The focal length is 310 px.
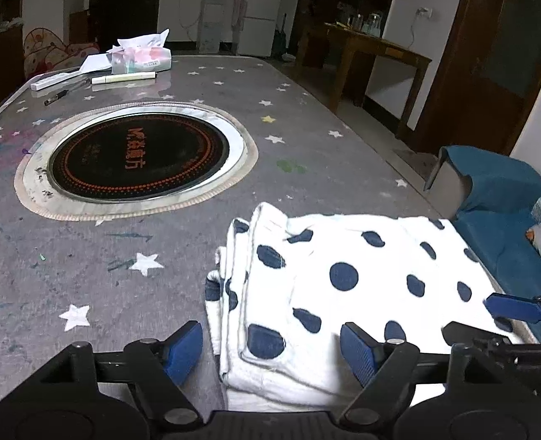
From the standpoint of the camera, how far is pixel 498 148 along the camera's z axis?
1730 millimetres

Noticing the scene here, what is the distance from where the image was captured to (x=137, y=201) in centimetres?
27.9

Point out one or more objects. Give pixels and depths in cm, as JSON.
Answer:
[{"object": "blue sofa", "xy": [513, 225], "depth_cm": 104.2}, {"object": "tissue pack", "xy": [140, 55], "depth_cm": 58.4}, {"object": "tabletop", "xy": [103, 275], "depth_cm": 20.5}, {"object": "round black cooktop", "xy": [140, 162], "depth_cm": 33.6}]

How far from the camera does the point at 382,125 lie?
2.656 meters

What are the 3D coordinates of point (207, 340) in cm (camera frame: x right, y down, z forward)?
(-4.0, 7.5, 18.3)

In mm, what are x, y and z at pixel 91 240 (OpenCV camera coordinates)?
(-149, 14, 229)

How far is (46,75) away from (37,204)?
66.1 centimetres

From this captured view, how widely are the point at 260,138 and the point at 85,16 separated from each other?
13.818 feet

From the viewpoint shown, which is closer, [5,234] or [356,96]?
[5,234]

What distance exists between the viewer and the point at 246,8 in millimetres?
3504

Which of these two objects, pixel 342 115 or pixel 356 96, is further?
pixel 356 96

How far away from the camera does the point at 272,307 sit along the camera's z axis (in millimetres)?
151

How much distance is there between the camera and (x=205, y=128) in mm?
423

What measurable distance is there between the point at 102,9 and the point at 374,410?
16.242ft

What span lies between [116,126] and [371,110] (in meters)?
2.861

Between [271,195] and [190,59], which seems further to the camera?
[190,59]

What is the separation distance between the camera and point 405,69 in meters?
2.277

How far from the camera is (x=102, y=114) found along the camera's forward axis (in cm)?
43.3
